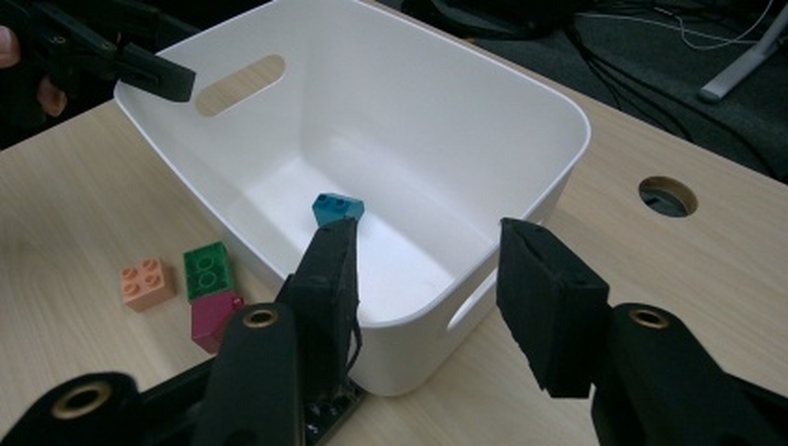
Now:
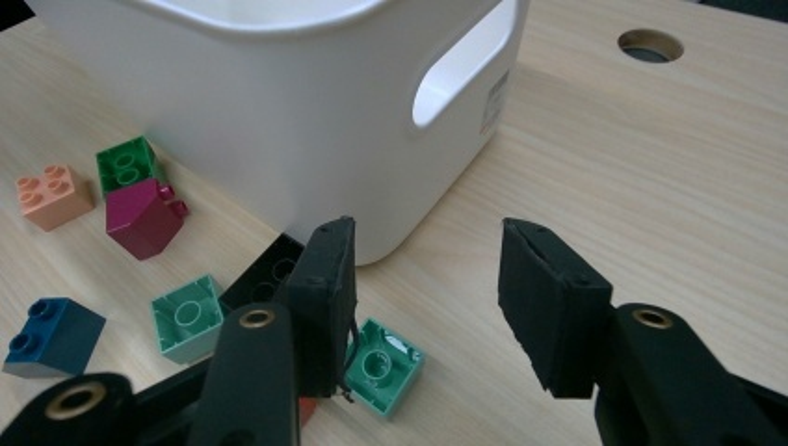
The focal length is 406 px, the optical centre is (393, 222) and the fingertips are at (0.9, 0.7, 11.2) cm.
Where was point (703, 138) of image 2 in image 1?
[700, 305]
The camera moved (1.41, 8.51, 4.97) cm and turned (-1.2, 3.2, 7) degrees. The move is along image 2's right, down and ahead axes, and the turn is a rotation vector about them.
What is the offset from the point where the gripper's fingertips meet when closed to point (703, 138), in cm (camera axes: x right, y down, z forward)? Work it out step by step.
Same point in image 1: (700, 305)
Lens distortion: small
Without the rotation = (700, 305) rotated by (1.2, -3.2, -7) degrees = (672, 258)
Parallax in y = 258 - 138 = 120 px
Pixels from centre = 258 - 222 = 36 px
Depth = (focal length × move down - pixels from centre × move ahead) / parallax = (406 × 8.51 - 36 × 4.97) / 120 = (3455.06 - 178.92) / 120 = 3276.14 / 120 = 27.3 cm
Right of the camera ≈ 21.1 cm
Down from the camera ≈ -5.7 cm
Offset = (right, down, depth) - fingertips = (21.1, -5.7, 27.3) - (0.9, 0.7, 11.2) = (20.2, -6.4, 16.1) cm
Between the fingers? no
